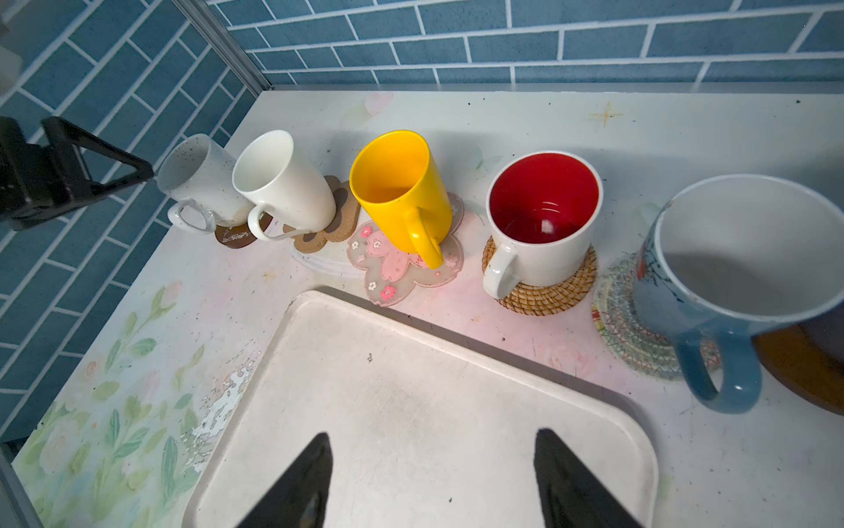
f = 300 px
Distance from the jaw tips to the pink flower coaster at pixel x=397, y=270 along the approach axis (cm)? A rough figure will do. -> It's 25cm.
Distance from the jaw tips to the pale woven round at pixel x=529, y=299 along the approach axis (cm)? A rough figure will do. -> It's 19cm.
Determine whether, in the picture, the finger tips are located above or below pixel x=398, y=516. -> The finger tips appear above pixel x=398, y=516 in the picture.
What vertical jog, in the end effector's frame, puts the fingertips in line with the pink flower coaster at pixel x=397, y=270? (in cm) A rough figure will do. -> Move 7cm down.
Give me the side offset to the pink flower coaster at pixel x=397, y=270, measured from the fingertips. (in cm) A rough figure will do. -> Just about 4cm left.
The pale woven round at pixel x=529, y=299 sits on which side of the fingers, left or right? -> Right!
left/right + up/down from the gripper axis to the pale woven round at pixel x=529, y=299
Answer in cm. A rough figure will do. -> The gripper should go 10cm right and 6cm down.
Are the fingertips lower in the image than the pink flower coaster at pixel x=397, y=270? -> Yes.
